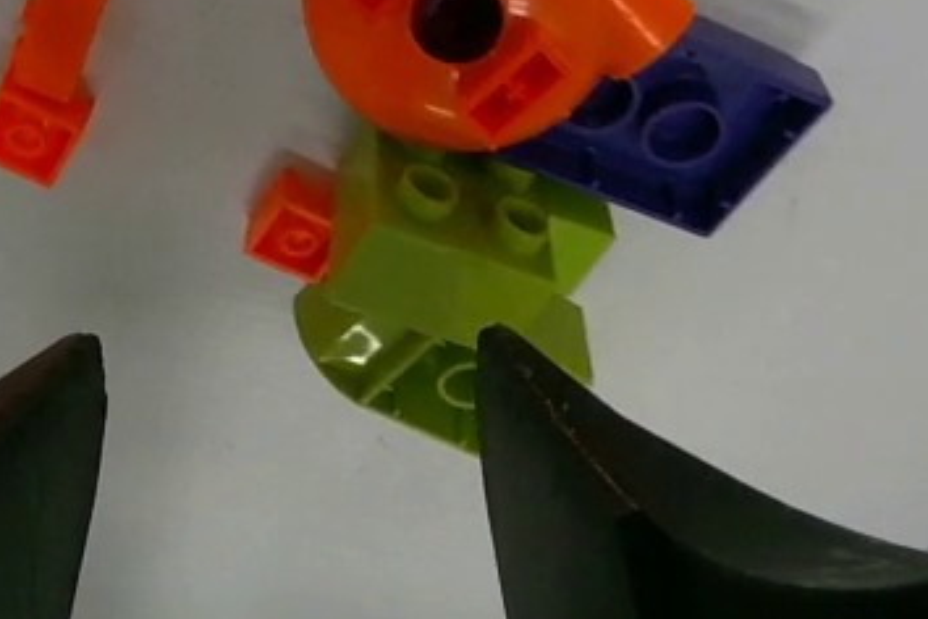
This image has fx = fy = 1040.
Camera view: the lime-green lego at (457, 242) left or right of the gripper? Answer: right
